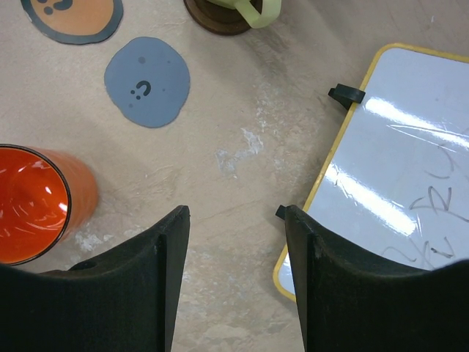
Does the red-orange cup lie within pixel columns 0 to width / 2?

Yes

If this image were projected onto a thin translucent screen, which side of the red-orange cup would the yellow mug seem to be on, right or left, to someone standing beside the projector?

Right

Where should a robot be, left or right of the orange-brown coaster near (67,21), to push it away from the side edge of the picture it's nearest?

Left

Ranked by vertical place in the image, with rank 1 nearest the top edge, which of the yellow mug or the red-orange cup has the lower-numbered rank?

The yellow mug

